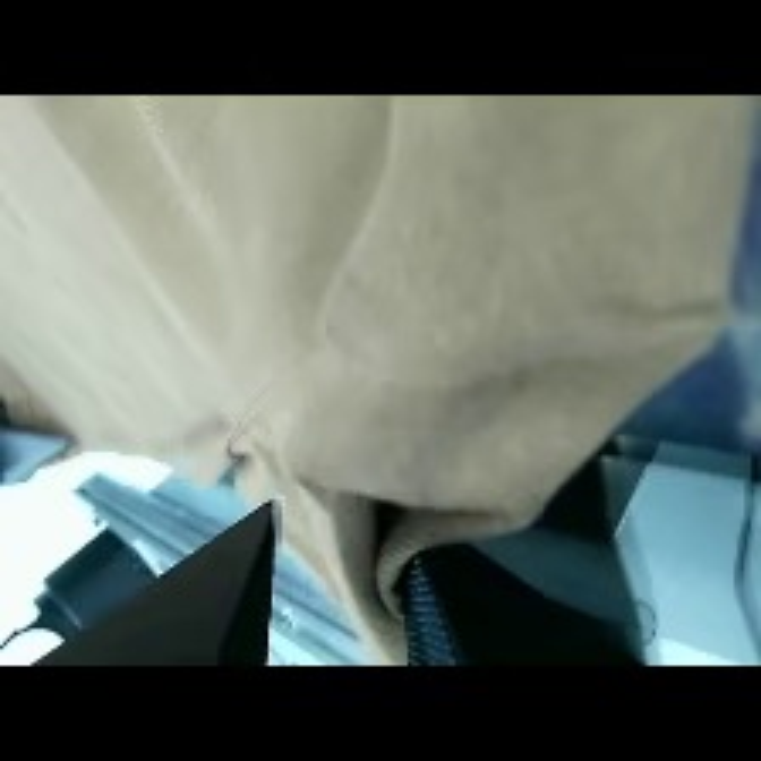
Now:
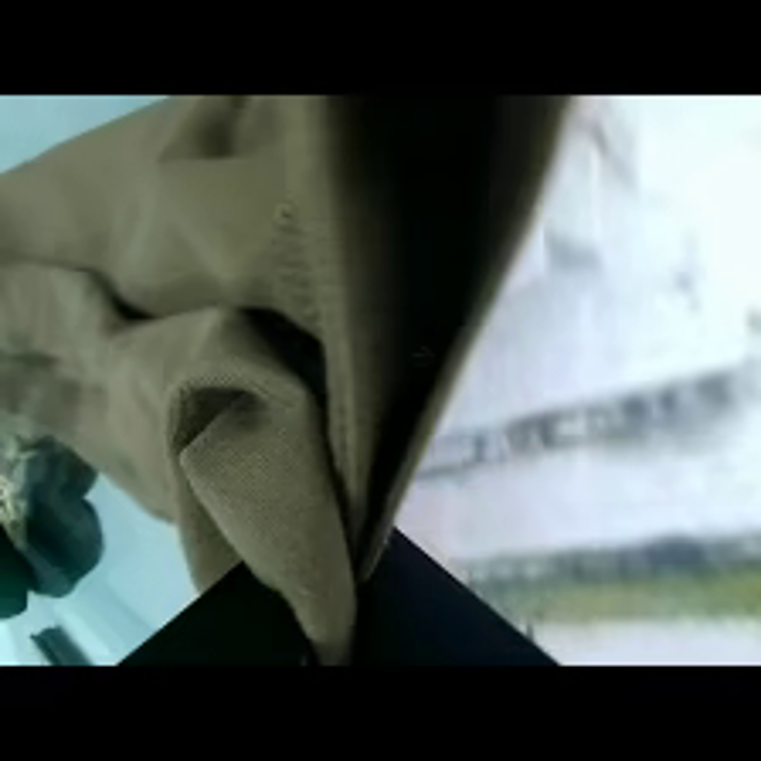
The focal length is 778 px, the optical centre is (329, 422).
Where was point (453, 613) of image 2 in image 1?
on the gripper
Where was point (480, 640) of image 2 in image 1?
on the gripper
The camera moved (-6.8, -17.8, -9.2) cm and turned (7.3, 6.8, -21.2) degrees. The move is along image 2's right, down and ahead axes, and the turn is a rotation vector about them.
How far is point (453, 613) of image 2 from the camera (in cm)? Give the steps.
In image 1: it moves with the camera, so can't triangulate
Depth ≈ 13.7 cm
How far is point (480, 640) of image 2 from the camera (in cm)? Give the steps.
In image 1: it moves with the camera, so can't triangulate
Depth ≈ 12.9 cm
